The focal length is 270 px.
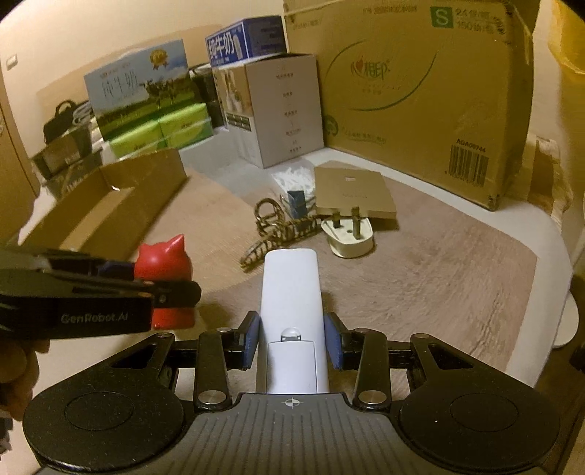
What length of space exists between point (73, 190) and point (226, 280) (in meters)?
0.402

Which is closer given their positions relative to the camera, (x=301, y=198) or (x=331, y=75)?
(x=301, y=198)

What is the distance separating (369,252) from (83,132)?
728 mm

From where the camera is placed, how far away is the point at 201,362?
73 mm

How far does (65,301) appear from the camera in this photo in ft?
0.269

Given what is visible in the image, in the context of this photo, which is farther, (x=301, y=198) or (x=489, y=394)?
(x=301, y=198)

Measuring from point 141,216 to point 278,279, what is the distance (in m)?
0.275

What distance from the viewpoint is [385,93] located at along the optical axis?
32.0 cm

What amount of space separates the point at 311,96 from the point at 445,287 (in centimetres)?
36.9

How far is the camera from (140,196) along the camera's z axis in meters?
0.335

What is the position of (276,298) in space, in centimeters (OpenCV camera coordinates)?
(-0.8, 2.5, 15.2)

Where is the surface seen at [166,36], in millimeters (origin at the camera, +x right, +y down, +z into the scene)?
(-802, -1409, 1222)

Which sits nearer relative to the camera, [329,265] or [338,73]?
[329,265]

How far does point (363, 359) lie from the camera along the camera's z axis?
7.7 centimetres

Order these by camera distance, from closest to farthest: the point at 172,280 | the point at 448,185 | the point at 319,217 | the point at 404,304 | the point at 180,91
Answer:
the point at 172,280
the point at 404,304
the point at 319,217
the point at 448,185
the point at 180,91

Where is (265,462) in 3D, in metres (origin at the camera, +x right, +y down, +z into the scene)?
(-0.005, 0.038, 0.039)

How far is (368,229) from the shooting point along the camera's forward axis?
264 mm

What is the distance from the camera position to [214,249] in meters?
0.301

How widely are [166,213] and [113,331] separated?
309mm

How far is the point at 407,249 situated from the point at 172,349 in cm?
24.0

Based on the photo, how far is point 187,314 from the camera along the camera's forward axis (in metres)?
0.186

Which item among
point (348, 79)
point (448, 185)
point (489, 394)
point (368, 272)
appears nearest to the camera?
point (489, 394)

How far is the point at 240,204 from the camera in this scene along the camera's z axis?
1.202ft
